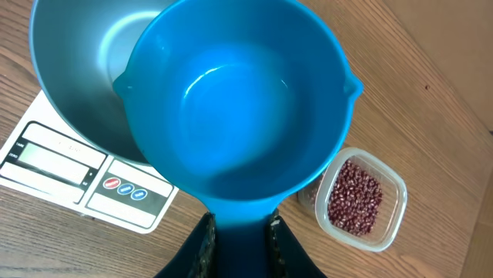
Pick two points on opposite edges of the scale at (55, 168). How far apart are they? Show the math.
Actual size ≈ 15.5 cm
Edge pixels: (12, 131), (153, 229)
Size in the image = √((153 − 12)² + (229 − 131)²) = 172 px
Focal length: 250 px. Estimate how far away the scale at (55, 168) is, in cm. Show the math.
Distance from the camera = focal length × actual size ÷ size in the image = 250 × 15.5 ÷ 172 = 22.5 cm
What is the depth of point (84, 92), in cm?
19.8
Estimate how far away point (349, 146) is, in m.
0.412
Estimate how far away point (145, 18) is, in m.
0.229
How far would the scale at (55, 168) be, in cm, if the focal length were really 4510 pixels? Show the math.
Distance from the camera = focal length × actual size ÷ size in the image = 4510 × 15.5 ÷ 172 = 406.4 cm
